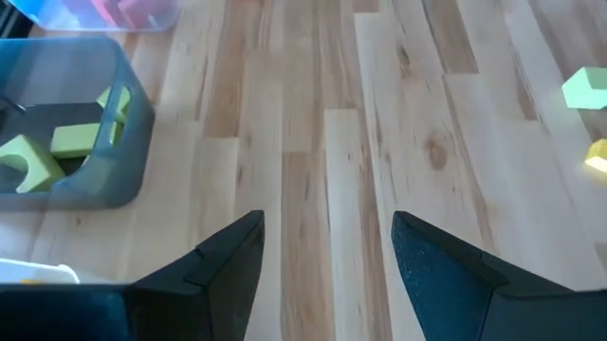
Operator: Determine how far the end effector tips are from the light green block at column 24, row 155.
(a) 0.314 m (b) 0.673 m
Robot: (a) 0.314 m
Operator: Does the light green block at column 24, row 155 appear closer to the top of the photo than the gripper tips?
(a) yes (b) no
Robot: (a) yes
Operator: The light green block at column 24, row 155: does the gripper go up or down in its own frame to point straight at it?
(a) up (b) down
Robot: (b) down
